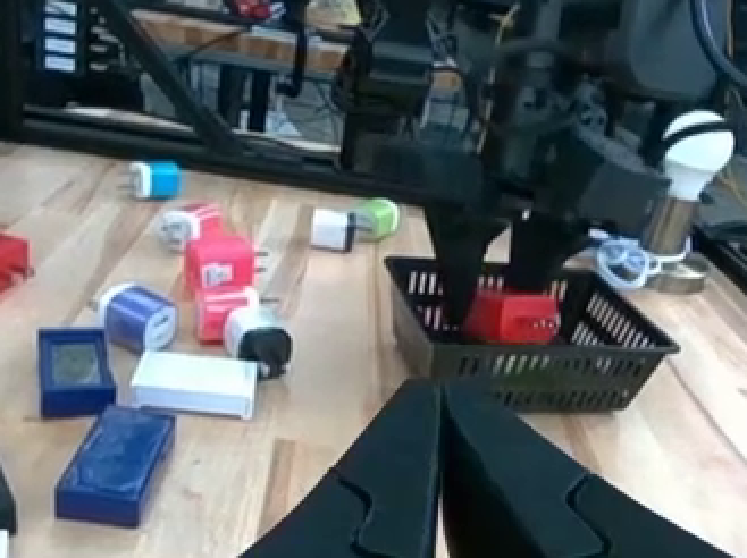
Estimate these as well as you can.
> Give the straight-line distance between the black cap at (266,345) and the tool tip. Answer in centimetres.
About 31.3 cm.
